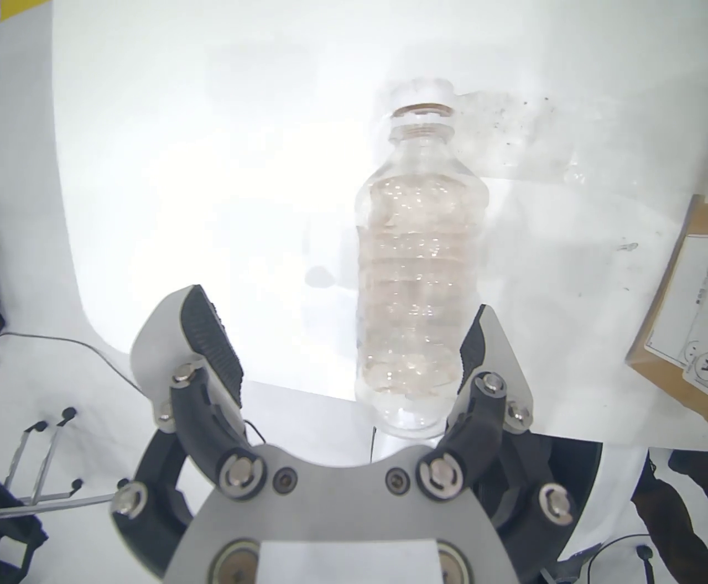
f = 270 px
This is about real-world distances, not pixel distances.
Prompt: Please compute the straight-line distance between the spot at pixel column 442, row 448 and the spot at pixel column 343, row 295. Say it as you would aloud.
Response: Five inches

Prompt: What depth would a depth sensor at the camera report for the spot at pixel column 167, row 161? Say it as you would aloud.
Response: Seven inches

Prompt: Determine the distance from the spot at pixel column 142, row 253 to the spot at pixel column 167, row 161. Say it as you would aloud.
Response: Three inches

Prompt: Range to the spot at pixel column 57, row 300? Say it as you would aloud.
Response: Forty-two inches

